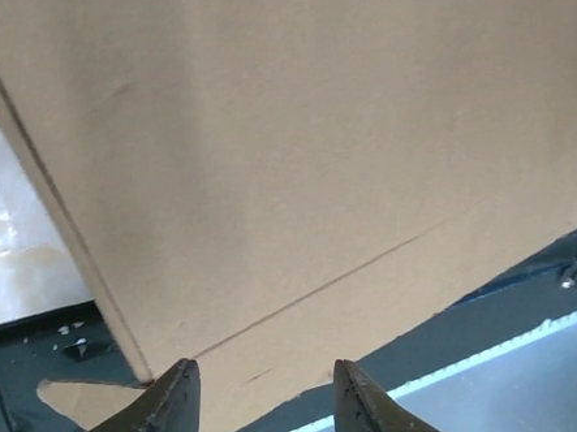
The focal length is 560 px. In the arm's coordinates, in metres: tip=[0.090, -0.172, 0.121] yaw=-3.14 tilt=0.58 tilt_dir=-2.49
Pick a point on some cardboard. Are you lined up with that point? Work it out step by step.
Cardboard: pixel (306, 150)
Spot straight below the gripper: (191, 283)
Error right in the image ≈ 0.044 m
Error up in the image ≈ 0.039 m
Image right, in the arm's axes = (cos(yaw), sin(yaw)) = (cos(-3.14), sin(-3.14)) = (-1.000, -0.002)
Image up, in the arm's axes = (-sin(yaw), cos(yaw)) = (0.002, -1.000)
Move = error right × image right + error up × image up = 0.044 × (-1.000, -0.002) + 0.039 × (0.002, -1.000) = (-0.044, -0.039) m
Goal = tip + move = (0.090, -0.172) + (-0.044, -0.039) = (0.046, -0.211) m
Distance to move = √((-0.044)² + (-0.039)²) = 0.059 m
Lined up (within 0.02 m)? 0.059 ≥ 0.02, so no
